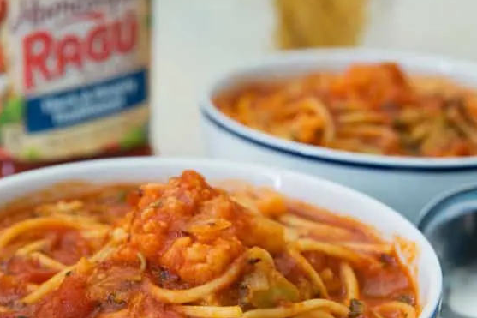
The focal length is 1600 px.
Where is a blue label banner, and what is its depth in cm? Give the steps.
Location: (86, 103)
Edge pixels: (26, 119), (146, 85)
Apparent size = √((146 − 26)² + (119 − 85)²) = 125 px
Physical size ≈ 5.8 cm
Distance from the camera = focal length × physical size ÷ apparent size = 1600 × 5.8 ÷ 125 = 74.2 cm
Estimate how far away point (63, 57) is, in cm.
72.2
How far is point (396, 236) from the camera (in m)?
0.592
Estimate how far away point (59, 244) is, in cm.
60.6
